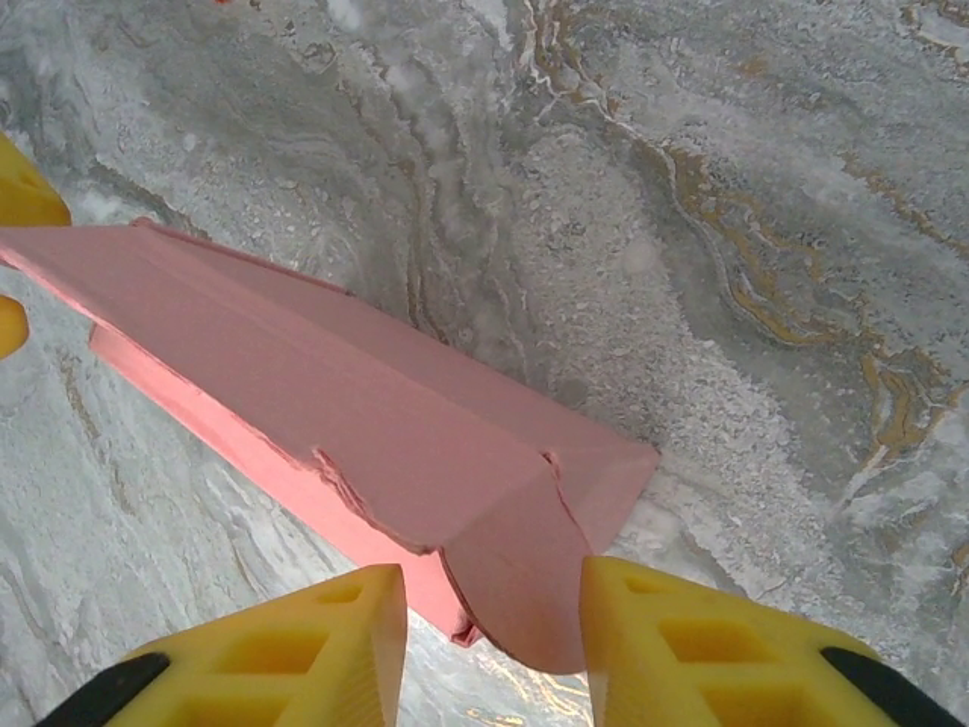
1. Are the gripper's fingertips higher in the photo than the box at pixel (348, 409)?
No
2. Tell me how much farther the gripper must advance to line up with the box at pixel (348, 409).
Approx. 25 mm
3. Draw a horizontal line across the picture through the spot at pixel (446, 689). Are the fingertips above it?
Yes
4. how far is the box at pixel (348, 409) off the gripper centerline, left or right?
Left 26 mm
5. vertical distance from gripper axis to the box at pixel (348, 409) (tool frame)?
Up 18 mm
